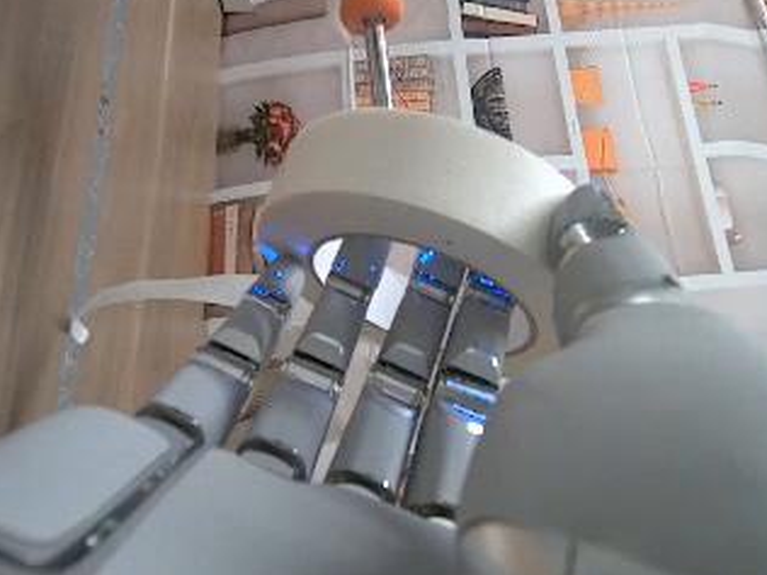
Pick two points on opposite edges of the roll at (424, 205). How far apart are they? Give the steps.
Real size ~ 6.8 cm
Opposite edges: (289, 155), (549, 252)
Size in the image = sqrt((549 - 289)**2 + (252 - 155)**2) = 278 px
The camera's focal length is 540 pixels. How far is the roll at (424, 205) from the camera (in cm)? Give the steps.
Distance from the camera = focal length * real size / size in the image = 540 * 6.8 / 278 = 13.2 cm
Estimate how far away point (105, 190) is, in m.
0.401
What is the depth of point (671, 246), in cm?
67.8
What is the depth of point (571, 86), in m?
0.737
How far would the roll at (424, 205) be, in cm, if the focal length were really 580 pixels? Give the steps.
Distance from the camera = focal length * real size / size in the image = 580 * 6.8 / 278 = 14.2 cm
